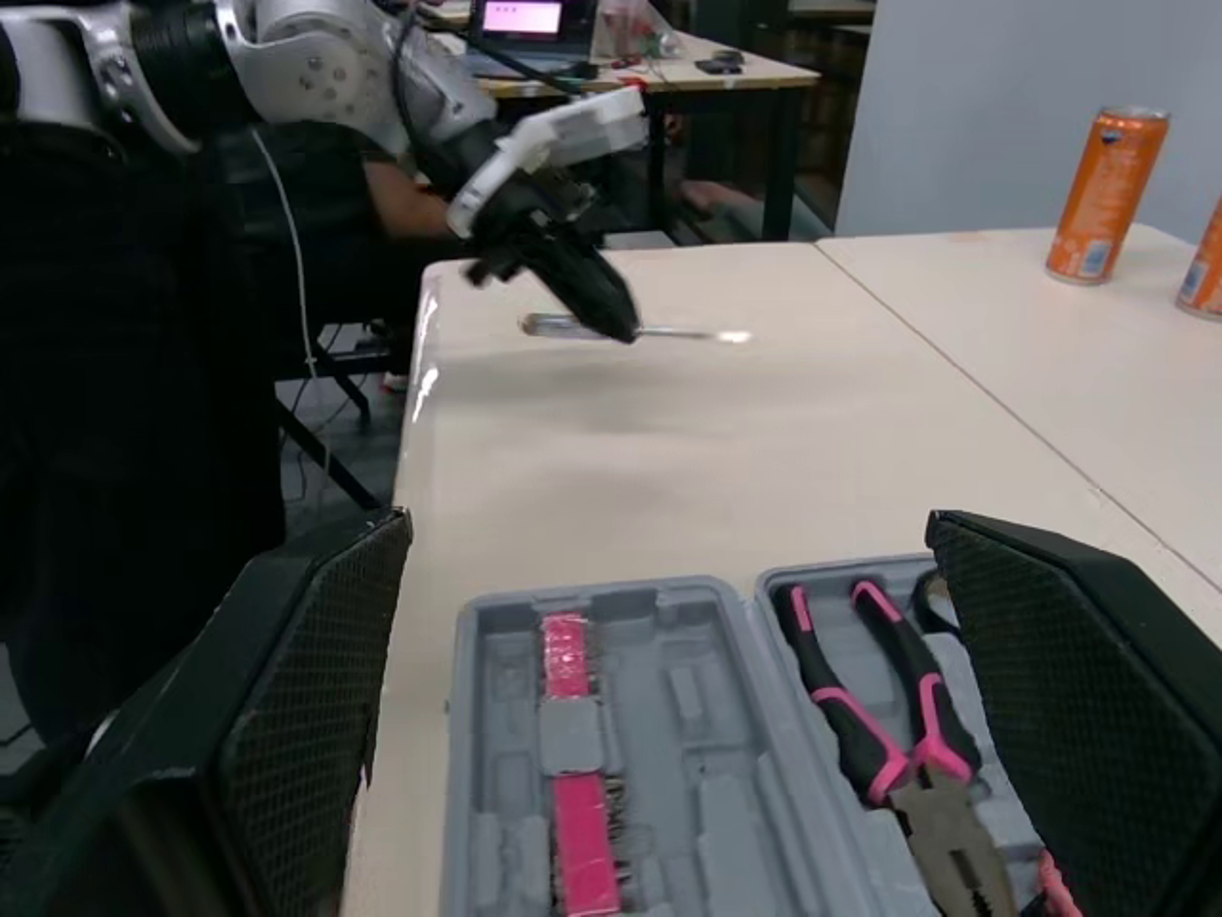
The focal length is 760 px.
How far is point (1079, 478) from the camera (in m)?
0.419
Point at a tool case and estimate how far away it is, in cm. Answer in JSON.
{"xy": [739, 820], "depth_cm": 24.5}
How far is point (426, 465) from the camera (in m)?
0.455
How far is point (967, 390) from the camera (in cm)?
50.7
